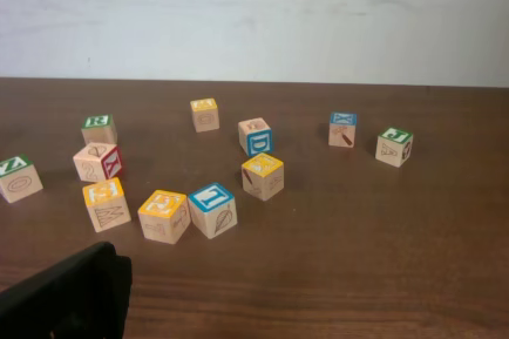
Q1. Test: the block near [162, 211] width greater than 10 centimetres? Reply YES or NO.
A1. NO

